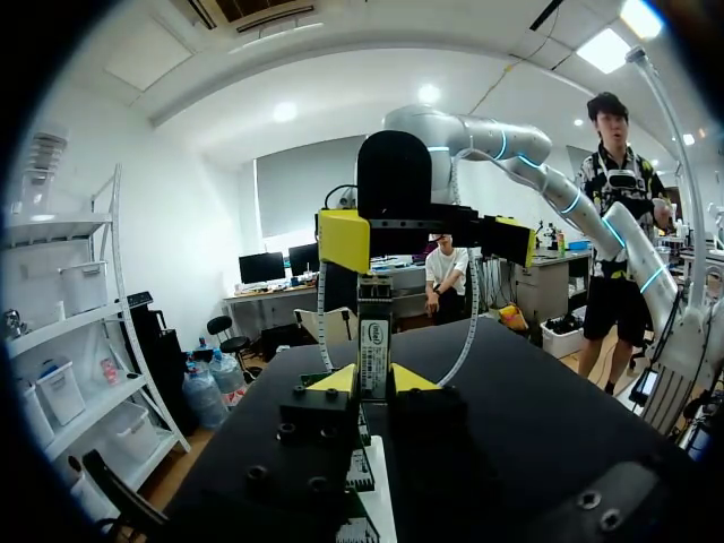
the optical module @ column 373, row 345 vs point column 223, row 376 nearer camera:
the optical module @ column 373, row 345
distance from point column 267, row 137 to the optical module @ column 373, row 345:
3.1 m
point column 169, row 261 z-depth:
1.6 m
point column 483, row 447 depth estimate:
0.2 m
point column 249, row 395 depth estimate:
0.4 m
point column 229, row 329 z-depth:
2.4 m
